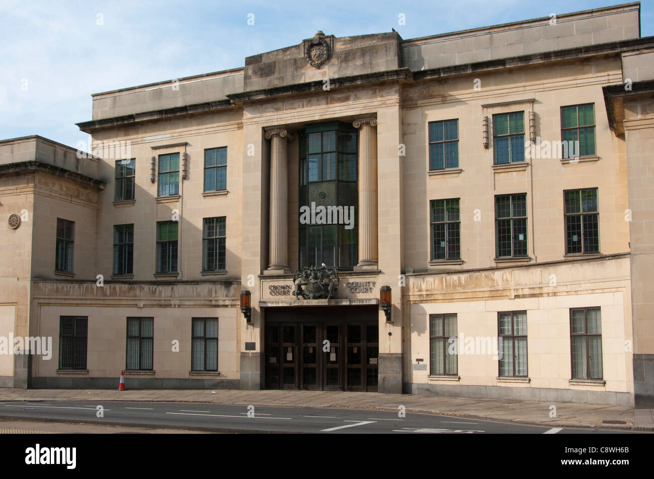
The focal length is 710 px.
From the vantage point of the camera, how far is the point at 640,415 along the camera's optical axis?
20.8 m

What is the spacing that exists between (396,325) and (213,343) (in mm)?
9605

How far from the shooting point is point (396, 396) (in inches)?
1166

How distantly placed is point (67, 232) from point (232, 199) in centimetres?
919

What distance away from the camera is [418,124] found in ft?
108

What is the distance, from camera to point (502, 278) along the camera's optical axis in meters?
28.5

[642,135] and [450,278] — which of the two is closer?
[642,135]

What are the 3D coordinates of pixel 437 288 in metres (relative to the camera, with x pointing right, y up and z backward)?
(4.78, -2.11, -30.64)

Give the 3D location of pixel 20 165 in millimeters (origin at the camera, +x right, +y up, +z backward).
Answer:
(-15253, 3685, -35281)

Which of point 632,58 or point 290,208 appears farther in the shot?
point 290,208

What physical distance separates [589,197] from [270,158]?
1519 cm

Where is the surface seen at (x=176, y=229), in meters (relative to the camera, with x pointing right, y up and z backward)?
(-8.06, 0.54, -37.88)

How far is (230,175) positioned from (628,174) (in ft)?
65.3

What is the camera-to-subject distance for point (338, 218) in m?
34.0

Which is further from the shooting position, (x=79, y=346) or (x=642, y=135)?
(x=79, y=346)

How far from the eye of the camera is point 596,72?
29781 mm

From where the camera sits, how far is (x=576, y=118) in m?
30.0

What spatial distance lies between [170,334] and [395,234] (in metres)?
12.4

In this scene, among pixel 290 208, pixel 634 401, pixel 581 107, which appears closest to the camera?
pixel 634 401

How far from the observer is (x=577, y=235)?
29406 millimetres

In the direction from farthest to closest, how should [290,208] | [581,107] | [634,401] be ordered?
[290,208]
[581,107]
[634,401]

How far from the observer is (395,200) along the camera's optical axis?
105 ft

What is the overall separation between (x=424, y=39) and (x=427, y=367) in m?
15.2
